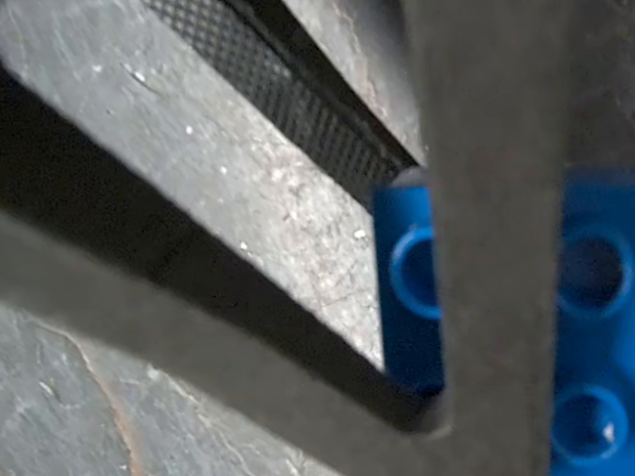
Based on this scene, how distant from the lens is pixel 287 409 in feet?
0.210

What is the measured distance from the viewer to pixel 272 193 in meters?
0.143

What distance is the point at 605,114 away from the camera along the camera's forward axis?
11.5 cm

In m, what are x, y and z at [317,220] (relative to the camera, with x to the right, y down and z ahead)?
(0.001, -0.003, 0.141)

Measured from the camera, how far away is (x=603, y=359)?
0.065m

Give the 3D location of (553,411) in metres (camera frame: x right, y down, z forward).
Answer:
(0.023, 0.016, 0.061)

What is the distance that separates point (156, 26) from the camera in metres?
0.146

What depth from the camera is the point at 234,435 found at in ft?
0.520

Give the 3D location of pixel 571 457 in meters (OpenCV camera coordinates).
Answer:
(0.028, 0.022, 0.066)

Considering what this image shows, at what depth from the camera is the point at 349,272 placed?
0.458 feet

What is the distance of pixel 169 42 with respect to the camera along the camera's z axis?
0.146 m

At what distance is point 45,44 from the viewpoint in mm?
157
